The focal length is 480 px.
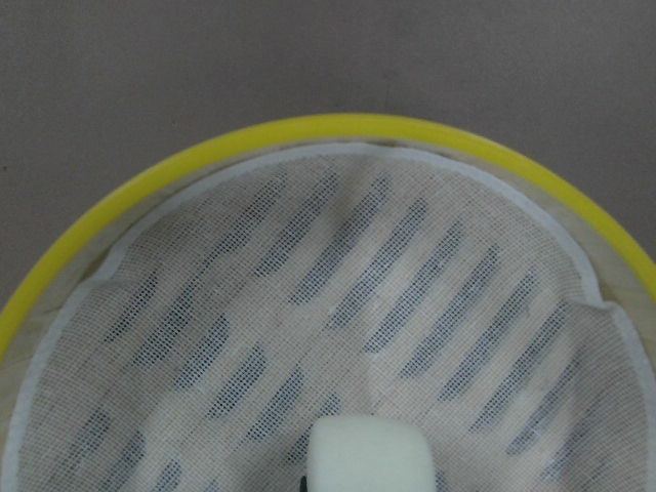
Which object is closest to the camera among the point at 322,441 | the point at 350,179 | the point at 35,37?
the point at 322,441

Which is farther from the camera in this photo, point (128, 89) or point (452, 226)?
point (128, 89)

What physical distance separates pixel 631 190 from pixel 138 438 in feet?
0.700

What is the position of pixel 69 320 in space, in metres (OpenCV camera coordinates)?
(-0.082, 0.023, 0.151)

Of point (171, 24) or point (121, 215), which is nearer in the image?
point (121, 215)

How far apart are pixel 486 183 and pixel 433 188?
0.017m

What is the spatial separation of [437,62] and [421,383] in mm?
126

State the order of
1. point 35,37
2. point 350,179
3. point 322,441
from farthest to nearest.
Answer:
point 35,37 → point 350,179 → point 322,441

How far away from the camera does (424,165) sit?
153 mm

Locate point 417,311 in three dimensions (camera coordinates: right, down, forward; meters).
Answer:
(0.031, 0.022, 0.167)

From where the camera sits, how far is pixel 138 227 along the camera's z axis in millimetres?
150

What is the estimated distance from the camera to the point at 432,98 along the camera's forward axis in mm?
192

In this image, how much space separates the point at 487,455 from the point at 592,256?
0.078m

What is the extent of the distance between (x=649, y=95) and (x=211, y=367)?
0.205 meters

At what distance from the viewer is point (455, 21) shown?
0.192 meters

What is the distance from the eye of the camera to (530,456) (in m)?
0.169

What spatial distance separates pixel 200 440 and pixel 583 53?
0.211m

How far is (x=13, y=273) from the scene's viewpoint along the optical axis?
18.6cm

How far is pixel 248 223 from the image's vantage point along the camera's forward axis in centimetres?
16.1

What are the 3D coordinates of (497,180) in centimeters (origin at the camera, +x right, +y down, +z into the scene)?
(5.3, -2.1, 14.9)

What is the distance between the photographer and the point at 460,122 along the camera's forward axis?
0.192 meters

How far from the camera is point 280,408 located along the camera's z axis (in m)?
0.166
